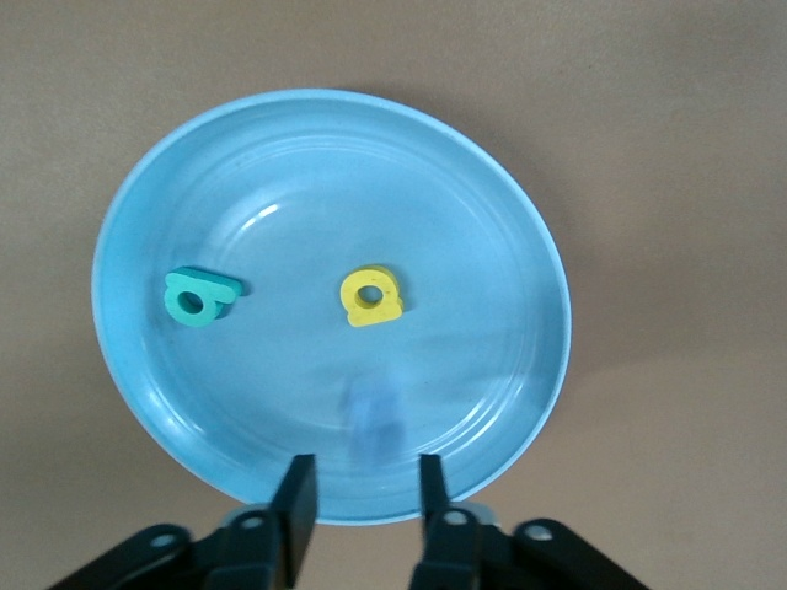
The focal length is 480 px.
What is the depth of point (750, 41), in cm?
16.7
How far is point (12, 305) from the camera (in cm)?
22.8
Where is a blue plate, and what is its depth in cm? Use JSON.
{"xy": [333, 184], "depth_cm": 19.1}
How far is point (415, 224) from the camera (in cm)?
19.5
